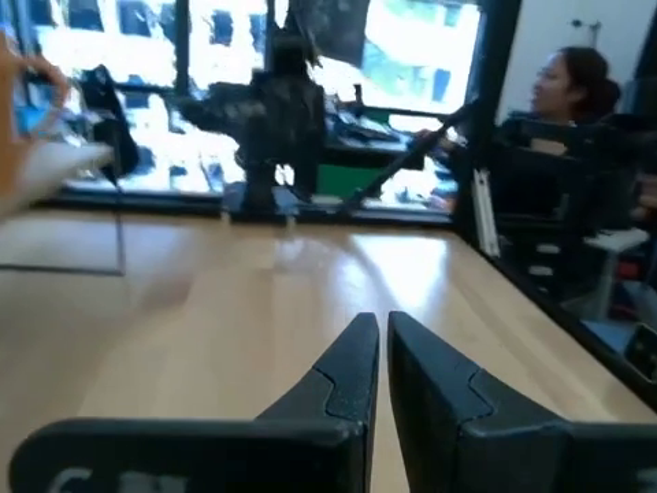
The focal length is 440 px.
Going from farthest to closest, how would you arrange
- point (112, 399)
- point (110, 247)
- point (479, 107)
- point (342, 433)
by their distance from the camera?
point (479, 107) → point (110, 247) → point (112, 399) → point (342, 433)

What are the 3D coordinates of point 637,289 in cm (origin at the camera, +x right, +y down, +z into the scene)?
(190.6, 26.6, 266.7)

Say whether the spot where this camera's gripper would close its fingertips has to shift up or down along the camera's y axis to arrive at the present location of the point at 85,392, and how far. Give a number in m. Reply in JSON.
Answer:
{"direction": "down", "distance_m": 0.090}

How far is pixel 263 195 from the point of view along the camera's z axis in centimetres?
74.7

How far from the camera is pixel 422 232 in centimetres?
79.6

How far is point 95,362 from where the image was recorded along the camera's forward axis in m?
0.37

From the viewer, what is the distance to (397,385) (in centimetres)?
8.9

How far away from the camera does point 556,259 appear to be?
34.15 inches

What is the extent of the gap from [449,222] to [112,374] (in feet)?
2.08

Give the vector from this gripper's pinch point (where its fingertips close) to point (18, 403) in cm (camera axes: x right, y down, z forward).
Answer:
(-23.6, 9.3, 21.1)

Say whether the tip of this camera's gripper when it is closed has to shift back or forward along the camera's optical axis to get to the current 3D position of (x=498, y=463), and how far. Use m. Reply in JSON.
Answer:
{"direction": "back", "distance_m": 0.062}

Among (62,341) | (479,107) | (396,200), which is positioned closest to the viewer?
(62,341)

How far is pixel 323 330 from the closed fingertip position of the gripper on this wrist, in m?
0.35

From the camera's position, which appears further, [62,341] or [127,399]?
[62,341]

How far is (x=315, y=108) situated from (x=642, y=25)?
1931 millimetres

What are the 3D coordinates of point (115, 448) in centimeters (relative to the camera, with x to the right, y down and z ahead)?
(-1.7, 1.6, 3.5)

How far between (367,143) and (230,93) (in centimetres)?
80.0

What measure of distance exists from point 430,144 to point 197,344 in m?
0.54

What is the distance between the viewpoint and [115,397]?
1.099 feet

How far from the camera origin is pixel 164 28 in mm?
1760

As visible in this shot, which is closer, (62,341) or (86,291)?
(62,341)

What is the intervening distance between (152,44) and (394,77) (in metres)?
1.04

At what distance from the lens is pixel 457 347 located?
449 mm

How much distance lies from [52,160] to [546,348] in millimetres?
508

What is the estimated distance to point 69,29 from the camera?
1806 mm

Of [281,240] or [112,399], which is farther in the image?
[281,240]

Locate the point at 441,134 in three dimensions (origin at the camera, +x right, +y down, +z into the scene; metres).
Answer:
(0.196, -0.193, 0.764)
